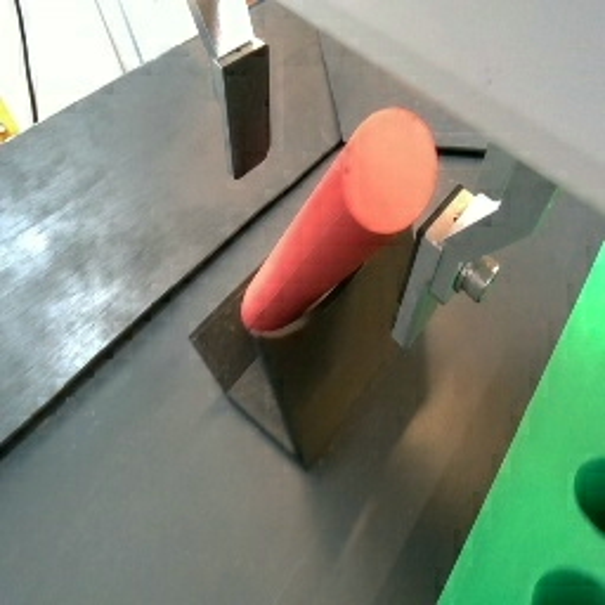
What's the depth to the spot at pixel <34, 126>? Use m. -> 0.382 meters
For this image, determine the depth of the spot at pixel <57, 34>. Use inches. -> 18.2 inches
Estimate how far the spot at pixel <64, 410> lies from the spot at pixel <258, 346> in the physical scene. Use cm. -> 24.1 centimeters
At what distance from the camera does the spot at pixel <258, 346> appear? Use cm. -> 16.8 centimeters
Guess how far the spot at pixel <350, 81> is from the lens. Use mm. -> 481 millimeters
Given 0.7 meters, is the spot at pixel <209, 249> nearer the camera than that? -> Yes
